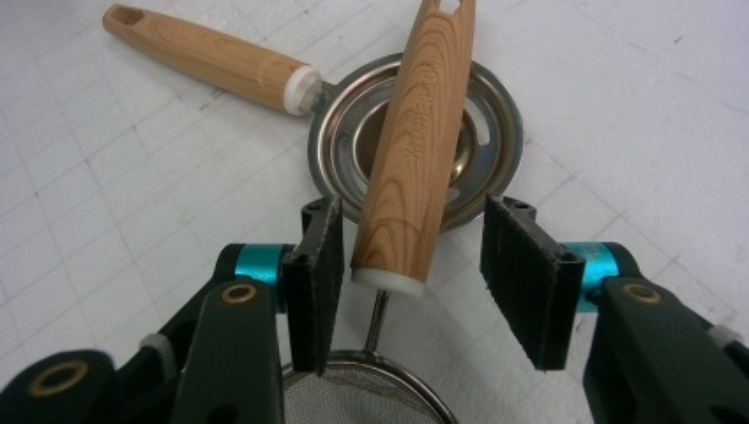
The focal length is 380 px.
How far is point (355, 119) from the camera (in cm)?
13.7
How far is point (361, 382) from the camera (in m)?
0.098
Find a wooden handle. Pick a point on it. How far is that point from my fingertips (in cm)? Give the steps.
Where the fingertips would meet: pixel (404, 240), depth ≈ 11.2 cm
Wooden handle: pixel (408, 181), depth ≈ 10.2 cm
Ahead = object depth - fingertip depth = 10.2 - 11.2 = -1.0 cm
Right of the fingertips ≈ 0.0 cm
Down from the fingertips ≈ -1.7 cm
Distance = √(ahead² + right² + down²) = √((-1.0)² + 0.0² + (-1.7)²) = 2.0 cm
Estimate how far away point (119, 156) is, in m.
0.162
